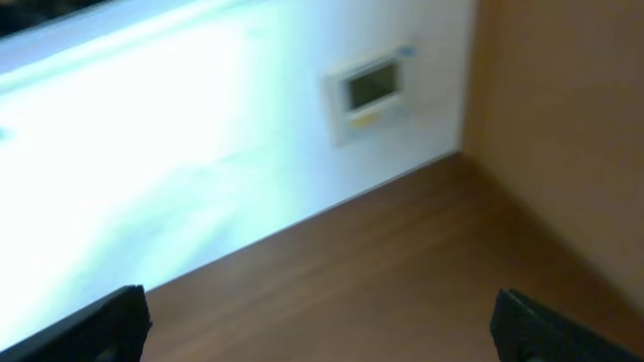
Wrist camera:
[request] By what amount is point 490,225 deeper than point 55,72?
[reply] The depth offset of point 490,225 relative to point 55,72 is 0.228 m.
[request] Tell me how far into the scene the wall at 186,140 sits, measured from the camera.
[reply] In this image, the depth of the wall at 186,140 is roughly 0.438 m.
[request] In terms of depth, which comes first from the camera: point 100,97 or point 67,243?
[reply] Weighing point 100,97 against point 67,243 for camera distance, the nearer is point 100,97.
